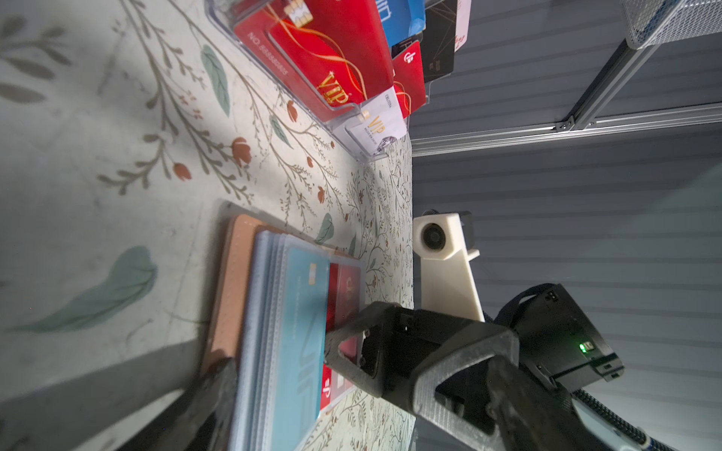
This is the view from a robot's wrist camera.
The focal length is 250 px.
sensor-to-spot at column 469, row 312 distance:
185 mm
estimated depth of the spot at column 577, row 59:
516 mm
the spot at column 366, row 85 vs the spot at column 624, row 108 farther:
the spot at column 624, row 108
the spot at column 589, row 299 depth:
628 mm
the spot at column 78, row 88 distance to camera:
62 mm
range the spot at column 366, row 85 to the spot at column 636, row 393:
863 mm
